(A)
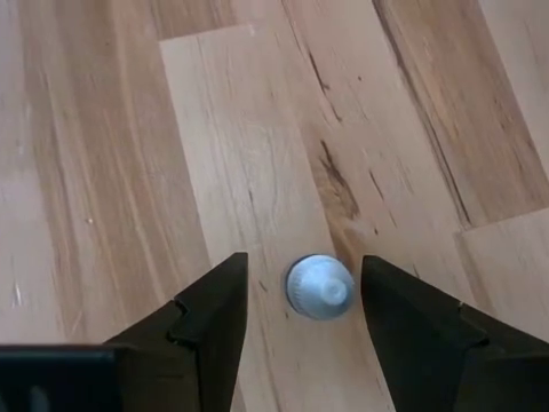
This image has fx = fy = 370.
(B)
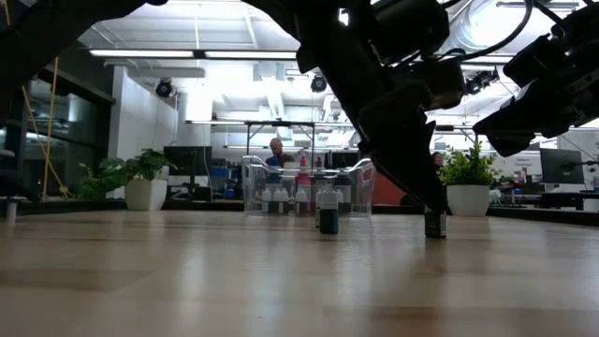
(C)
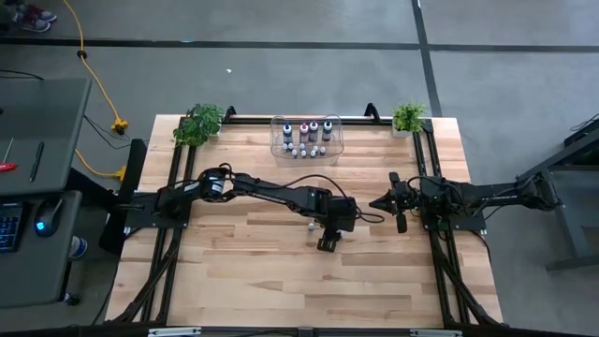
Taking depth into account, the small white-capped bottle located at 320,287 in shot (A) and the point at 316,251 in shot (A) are 3.6 cm apart.
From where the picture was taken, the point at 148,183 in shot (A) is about 13.6 cm away.
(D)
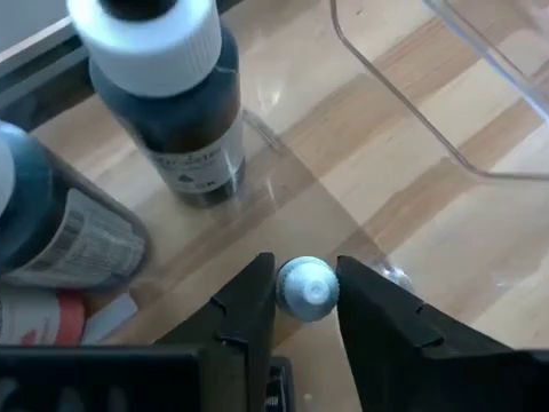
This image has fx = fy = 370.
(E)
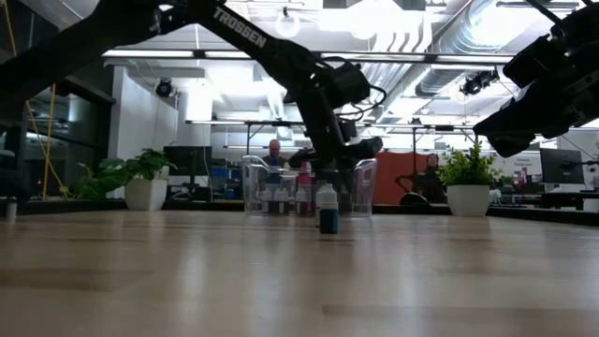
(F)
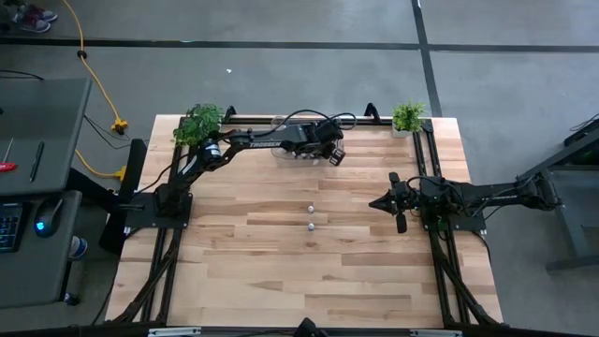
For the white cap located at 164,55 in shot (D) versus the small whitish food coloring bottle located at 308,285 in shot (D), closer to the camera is the white cap.
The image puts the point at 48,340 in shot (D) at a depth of 12.4 cm.
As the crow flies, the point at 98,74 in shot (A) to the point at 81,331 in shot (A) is 9.4 cm.
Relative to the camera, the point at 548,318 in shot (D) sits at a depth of 15.3 cm.
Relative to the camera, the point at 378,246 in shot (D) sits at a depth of 15.8 cm.
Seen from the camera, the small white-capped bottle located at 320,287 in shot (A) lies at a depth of 9.8 cm.
